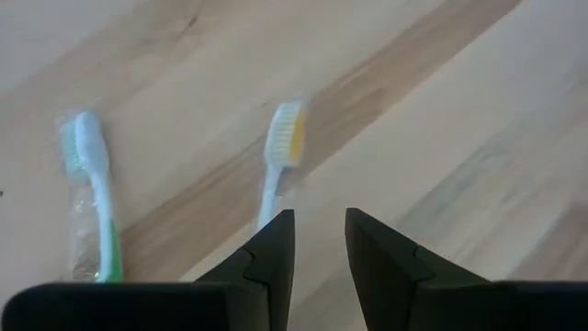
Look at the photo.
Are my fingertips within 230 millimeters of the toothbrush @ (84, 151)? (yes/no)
Yes
